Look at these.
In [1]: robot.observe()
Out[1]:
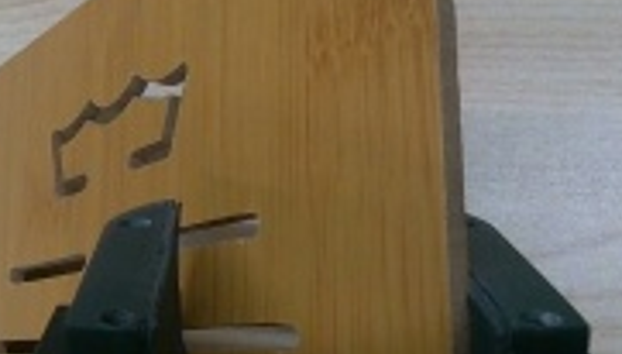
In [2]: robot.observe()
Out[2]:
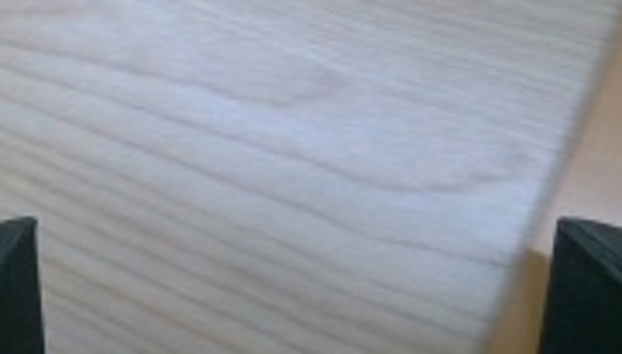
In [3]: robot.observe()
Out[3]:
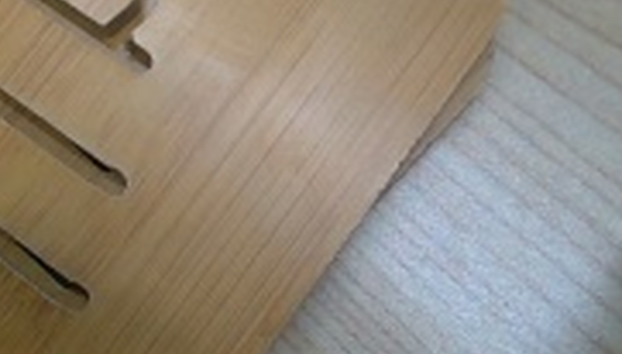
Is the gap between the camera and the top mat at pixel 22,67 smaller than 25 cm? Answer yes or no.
Yes
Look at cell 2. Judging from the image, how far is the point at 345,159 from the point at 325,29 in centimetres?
~2.3 cm
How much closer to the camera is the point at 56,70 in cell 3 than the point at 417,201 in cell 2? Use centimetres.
2.3 cm
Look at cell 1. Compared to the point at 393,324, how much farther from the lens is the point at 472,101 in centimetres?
~9.3 cm
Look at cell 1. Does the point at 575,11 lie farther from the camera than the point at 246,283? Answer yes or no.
Yes
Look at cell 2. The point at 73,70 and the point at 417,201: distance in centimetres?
~6.6 cm
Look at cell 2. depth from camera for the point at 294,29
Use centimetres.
~13.1 cm
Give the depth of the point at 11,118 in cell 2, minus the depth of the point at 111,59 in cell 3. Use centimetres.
3.5 cm
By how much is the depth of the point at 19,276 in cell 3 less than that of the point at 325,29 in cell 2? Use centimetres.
3.7 cm
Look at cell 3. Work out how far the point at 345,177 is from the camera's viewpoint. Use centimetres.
~9.8 cm
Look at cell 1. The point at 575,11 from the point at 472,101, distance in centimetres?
~2.9 cm
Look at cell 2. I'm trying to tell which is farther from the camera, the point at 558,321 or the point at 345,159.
The point at 345,159
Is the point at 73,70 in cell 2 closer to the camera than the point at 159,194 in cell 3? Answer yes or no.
No
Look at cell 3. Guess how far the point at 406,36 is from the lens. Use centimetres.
~10.2 cm
